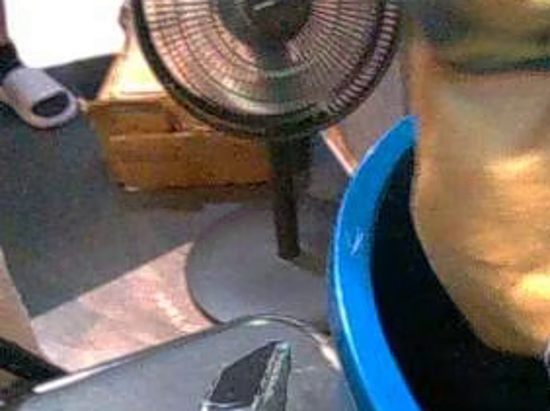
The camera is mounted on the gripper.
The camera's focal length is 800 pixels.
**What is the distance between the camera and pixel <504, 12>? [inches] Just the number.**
7

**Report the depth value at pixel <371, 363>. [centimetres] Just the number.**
27

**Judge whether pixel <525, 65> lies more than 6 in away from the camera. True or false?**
True

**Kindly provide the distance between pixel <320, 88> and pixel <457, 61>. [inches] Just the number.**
30

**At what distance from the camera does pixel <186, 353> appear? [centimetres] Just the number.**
63

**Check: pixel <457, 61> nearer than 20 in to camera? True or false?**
True

